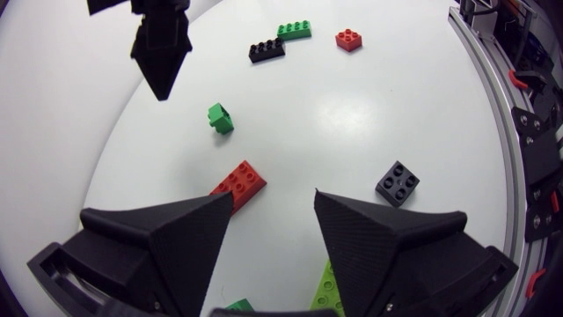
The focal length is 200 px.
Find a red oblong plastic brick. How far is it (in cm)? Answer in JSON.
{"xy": [243, 181], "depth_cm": 21.1}
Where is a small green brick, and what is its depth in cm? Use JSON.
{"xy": [327, 296], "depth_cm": 12.7}
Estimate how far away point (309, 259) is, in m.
0.166
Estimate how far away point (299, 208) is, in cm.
19.5
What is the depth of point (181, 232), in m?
0.060
